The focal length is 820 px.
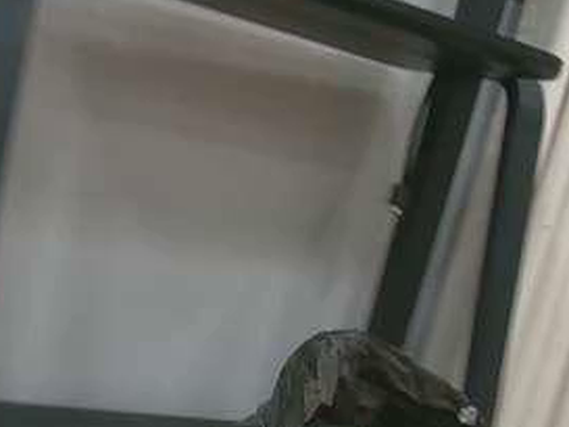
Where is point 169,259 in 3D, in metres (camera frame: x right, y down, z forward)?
(-0.140, 0.057, 0.994)

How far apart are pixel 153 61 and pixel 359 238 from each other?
0.356 metres

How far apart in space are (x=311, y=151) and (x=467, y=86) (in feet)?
0.667

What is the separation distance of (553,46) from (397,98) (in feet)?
0.645

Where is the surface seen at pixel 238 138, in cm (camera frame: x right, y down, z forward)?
(-5.6, -8.9, 99.6)

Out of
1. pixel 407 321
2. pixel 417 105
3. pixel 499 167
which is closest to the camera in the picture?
pixel 499 167

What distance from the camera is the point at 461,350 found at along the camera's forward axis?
3.357ft

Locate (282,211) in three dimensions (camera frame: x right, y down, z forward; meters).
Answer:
(-0.003, -0.001, 1.039)

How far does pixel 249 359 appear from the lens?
1.062 m

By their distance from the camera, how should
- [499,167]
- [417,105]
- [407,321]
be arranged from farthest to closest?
[417,105], [407,321], [499,167]

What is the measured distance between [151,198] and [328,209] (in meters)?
0.233

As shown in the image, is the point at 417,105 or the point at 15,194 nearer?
the point at 15,194

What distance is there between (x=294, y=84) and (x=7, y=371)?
1.591 feet

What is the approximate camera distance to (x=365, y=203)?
42.56 inches

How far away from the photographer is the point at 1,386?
0.937m

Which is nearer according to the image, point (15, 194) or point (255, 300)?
point (15, 194)

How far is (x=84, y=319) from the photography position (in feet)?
3.170

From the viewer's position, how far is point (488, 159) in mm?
1042

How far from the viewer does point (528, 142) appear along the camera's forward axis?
33.46 inches

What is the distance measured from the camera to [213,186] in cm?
99.7

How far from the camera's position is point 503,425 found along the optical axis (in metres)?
1.019

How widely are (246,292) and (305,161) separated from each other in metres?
0.181

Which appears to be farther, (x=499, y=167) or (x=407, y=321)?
(x=407, y=321)
